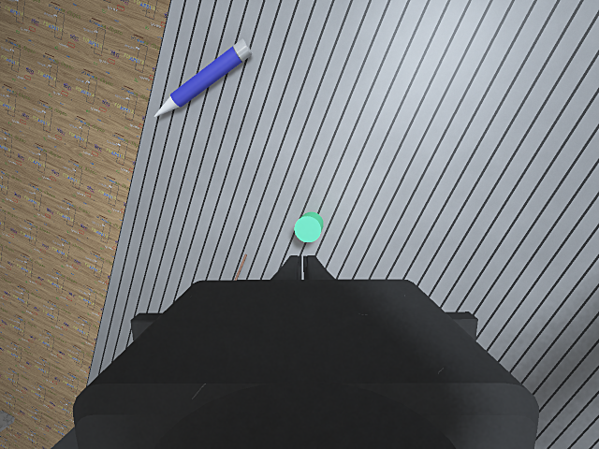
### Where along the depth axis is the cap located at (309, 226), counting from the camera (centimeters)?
26.8 centimeters, roughly.

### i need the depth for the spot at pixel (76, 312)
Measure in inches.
I'd say 57.4 inches.

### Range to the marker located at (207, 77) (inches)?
10.7 inches, roughly.

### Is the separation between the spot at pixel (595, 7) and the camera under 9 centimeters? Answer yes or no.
no

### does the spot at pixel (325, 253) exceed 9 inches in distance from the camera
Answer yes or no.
yes

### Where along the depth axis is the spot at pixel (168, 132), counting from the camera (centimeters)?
The depth is 30.8 centimeters.

